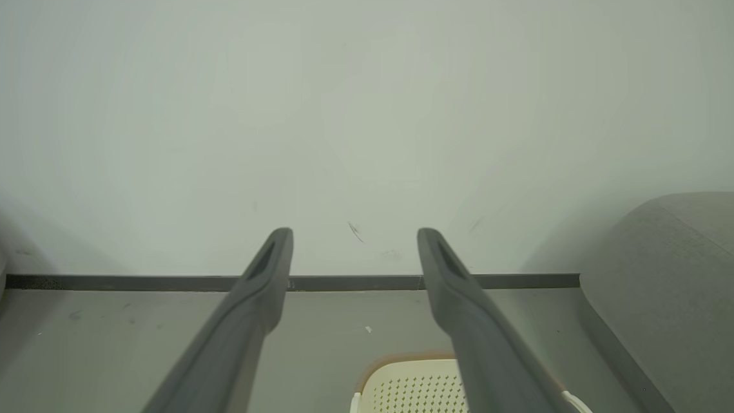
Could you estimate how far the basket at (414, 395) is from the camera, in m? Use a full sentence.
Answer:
From the viewpoint of this photo, the basket at (414, 395) is 0.497 meters away.
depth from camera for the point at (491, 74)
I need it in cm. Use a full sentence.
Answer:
The camera sees the point at (491, 74) at a depth of 49.7 centimeters.
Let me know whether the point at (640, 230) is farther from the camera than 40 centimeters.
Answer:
yes
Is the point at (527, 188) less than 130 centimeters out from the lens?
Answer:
yes
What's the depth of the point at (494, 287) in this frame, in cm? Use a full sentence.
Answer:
From the lens, the point at (494, 287) is about 75.7 centimeters away.
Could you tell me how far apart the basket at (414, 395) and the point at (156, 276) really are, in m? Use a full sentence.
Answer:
The vector from the basket at (414, 395) to the point at (156, 276) has a length of 0.604 meters.
